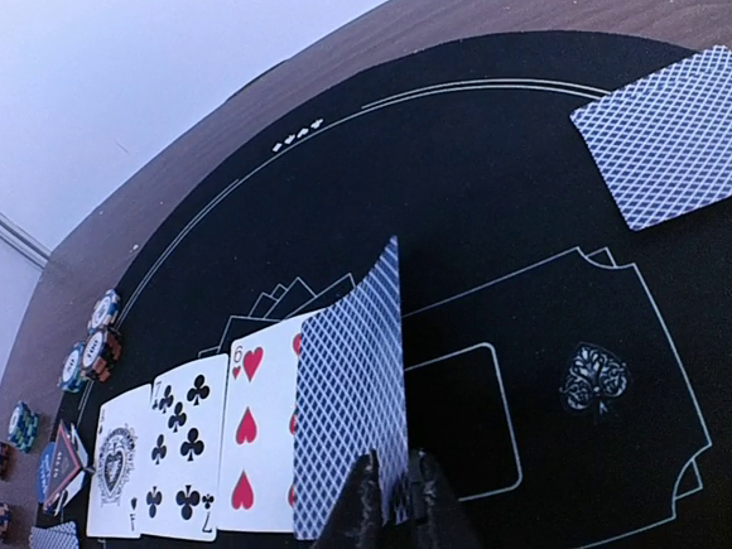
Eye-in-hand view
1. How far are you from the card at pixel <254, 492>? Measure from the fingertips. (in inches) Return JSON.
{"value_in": 2.9}
